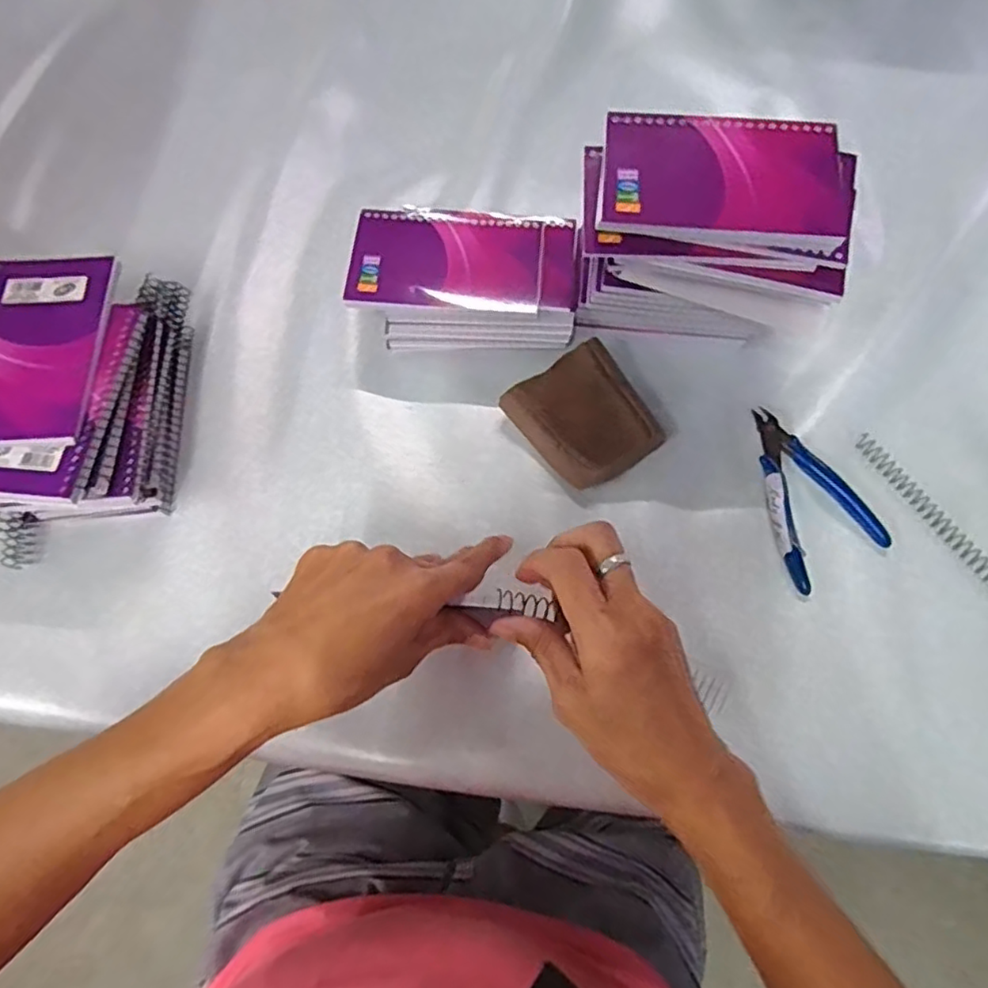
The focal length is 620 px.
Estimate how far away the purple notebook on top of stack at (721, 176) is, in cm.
34.7
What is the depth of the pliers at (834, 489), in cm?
41.3
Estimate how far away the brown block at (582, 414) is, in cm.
43.4
